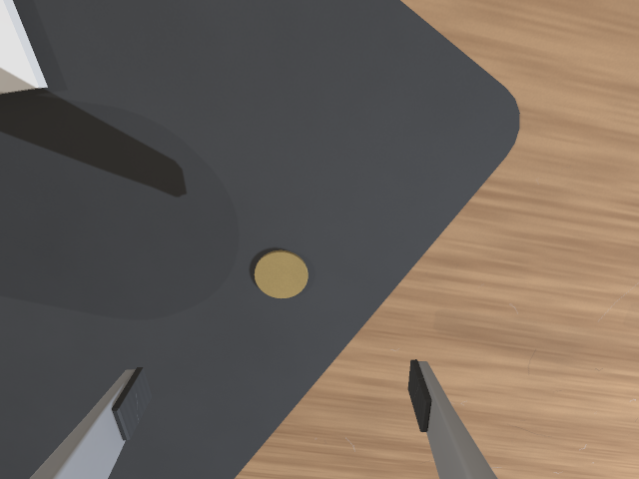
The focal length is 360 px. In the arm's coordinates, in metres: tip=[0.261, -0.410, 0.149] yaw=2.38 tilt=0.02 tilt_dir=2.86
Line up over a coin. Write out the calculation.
Coin: pixel (281, 274)
Spot straight below the gripper: (289, 275)
Offset right in the picture ≈ -0.004 m
Offset up in the picture ≈ 0.001 m
Picture right, in the arm's axes = (cos(yaw), sin(yaw)) = (cos(2.38), sin(2.38)) = (-0.724, 0.690)
Picture up, in the arm's axes = (-sin(yaw), cos(yaw)) = (-0.690, -0.724)
Move = offset right × picture right + offset up × picture up = -0.004 × (-0.724, 0.690) + 0.001 × (-0.690, -0.724) = (0.002, -0.003) m
Target = tip + move = (0.261, -0.410) + (0.002, -0.003) = (0.263, -0.413) m
Length of the move = √(0.002² + (-0.003)²) = 0.004 m
Already lined up (within 0.02 m)? 0.004 < 0.02, so yes
